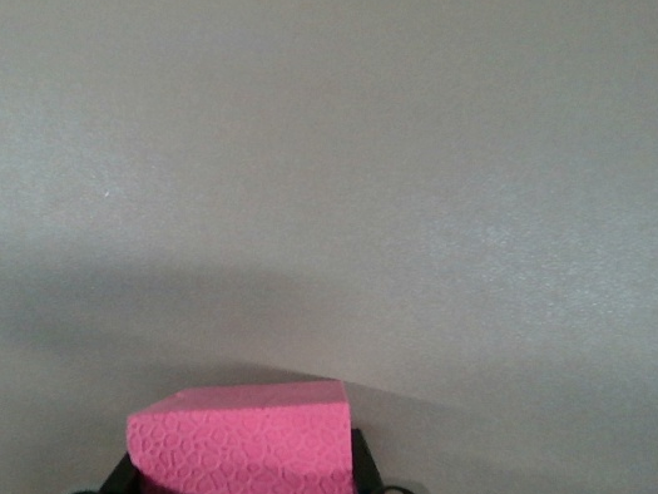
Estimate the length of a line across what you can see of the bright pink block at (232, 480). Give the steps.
Real size ~ 5.4 cm
Edge pixels: (145, 485), (351, 474)
Size in pixels = sqrt((351 - 145)**2 + (485 - 474)**2) = 206 px
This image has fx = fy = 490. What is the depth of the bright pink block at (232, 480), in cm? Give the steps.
Depth = focal length * real size / size in pixels = 490 * 5.4 / 206 = 12.8 cm
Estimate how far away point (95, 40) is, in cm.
19.9
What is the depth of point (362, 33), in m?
0.188
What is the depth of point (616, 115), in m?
0.177
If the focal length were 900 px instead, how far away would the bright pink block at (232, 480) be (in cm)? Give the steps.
Depth = focal length * real size / size in pixels = 900 * 5.4 / 206 = 23.6 cm
